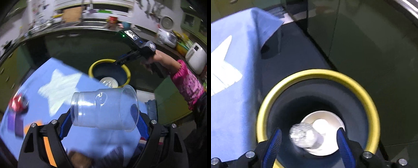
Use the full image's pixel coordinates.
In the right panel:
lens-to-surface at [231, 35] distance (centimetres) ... 24.8
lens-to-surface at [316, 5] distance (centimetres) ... 81.8
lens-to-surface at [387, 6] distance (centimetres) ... 35.3
